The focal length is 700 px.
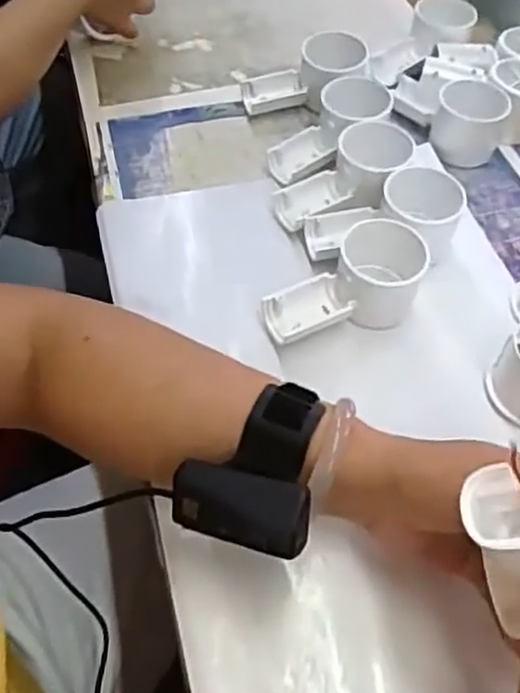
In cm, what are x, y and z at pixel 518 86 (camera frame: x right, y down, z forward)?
(22.4, -22.5, 58.0)

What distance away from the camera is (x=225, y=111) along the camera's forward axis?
0.624 meters

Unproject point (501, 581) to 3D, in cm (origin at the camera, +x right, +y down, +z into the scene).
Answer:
(10.6, 10.1, 32.4)

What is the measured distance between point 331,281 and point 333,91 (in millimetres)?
199

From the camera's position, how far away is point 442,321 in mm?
512

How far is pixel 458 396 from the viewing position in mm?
490

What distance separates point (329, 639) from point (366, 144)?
36.4 centimetres

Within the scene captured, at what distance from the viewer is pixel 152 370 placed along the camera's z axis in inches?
15.71

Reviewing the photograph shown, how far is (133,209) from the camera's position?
0.553 meters

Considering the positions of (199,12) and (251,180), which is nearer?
(251,180)

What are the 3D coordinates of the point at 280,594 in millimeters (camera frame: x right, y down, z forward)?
(11, 131, 398)

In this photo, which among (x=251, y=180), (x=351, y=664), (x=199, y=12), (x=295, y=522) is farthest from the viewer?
(x=199, y=12)

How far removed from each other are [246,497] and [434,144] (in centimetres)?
38.2

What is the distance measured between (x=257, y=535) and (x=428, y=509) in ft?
0.279

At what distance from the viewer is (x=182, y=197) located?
55.8cm

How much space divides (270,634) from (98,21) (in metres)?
0.540

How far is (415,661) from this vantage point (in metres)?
0.383

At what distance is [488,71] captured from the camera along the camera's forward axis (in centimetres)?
59.8

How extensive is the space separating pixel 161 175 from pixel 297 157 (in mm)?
114

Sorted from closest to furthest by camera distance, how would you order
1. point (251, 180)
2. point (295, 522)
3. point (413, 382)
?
point (295, 522) < point (413, 382) < point (251, 180)

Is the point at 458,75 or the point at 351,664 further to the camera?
the point at 458,75

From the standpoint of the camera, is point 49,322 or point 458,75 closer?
point 49,322

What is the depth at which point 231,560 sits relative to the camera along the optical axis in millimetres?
406
